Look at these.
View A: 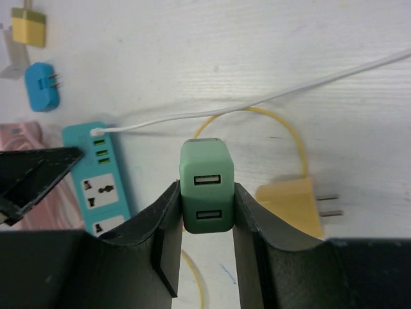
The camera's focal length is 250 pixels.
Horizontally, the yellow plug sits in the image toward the right.
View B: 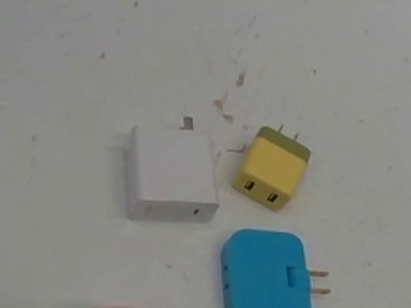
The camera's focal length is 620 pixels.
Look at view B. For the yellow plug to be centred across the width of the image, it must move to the left.
